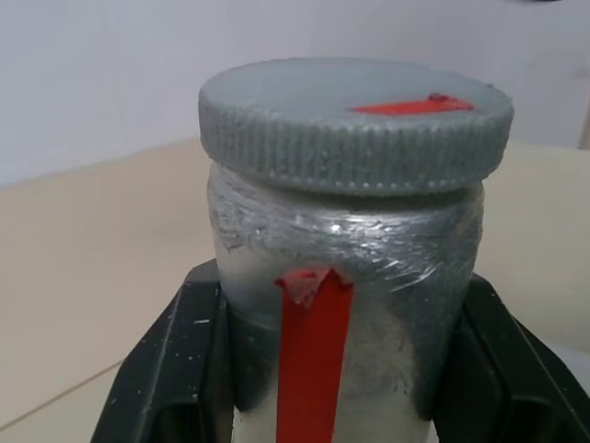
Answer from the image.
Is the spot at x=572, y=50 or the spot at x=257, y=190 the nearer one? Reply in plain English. The spot at x=257, y=190 is closest.
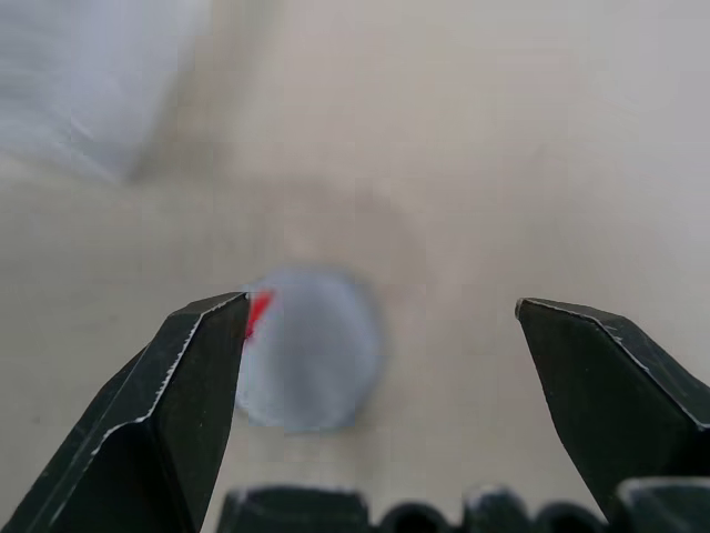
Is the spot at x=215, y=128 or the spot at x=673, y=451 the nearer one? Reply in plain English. The spot at x=673, y=451 is closest.
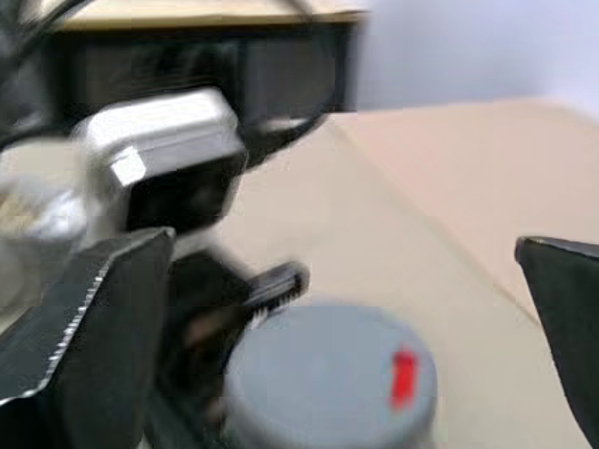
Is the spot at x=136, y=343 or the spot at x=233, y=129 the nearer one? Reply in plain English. The spot at x=136, y=343 is closest.
